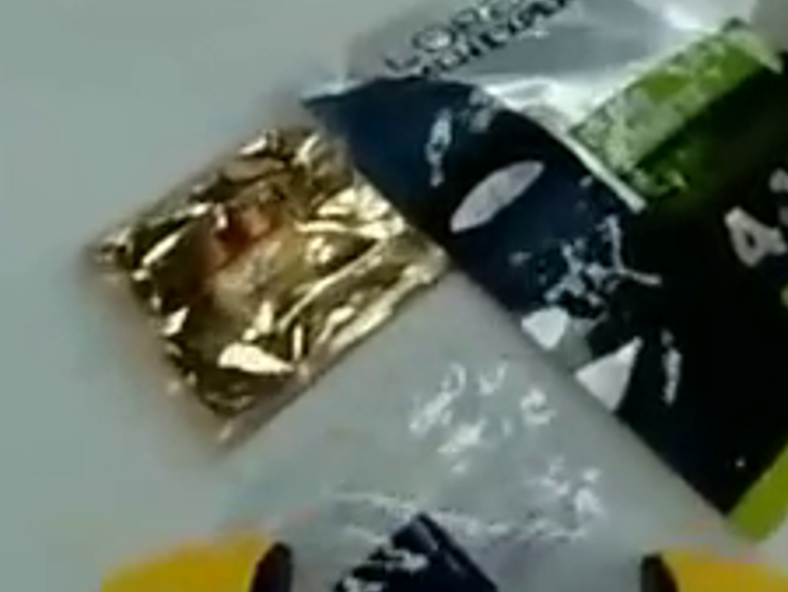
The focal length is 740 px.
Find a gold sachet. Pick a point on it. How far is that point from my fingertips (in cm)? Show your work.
Where the fingertips would meet: pixel (456, 506), depth ≈ 12.4 cm
Gold sachet: pixel (271, 264), depth ≈ 15.9 cm
Forward = object depth − fingertip depth = 15.9 − 12.4 = 3.5 cm
Right of the fingertips ≈ -4.1 cm
Down from the fingertips ≈ -4.1 cm
Distance = √(forward² + right² + down²) = √(3.5² + (-4.1)² + (-4.1)²) = 6.8 cm
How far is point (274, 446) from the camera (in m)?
0.137
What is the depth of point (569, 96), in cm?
19.1
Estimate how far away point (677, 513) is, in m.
0.131
